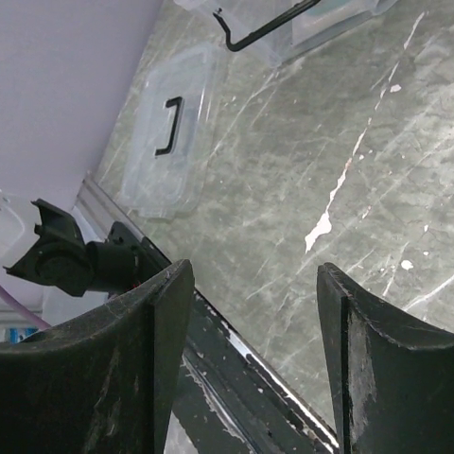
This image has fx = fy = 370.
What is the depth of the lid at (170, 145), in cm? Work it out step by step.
True span: about 24.5 cm
Edges: (155, 217), (192, 47)
Apparent span = sqrt((192 - 155)^2 + (217 - 47)^2) = 174 px
Distance = focal length * true span / apparent span = 370 * 24.5 / 174 = 52.1 cm
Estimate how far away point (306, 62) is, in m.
0.370
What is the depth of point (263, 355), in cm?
33.1
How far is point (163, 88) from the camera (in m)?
0.561
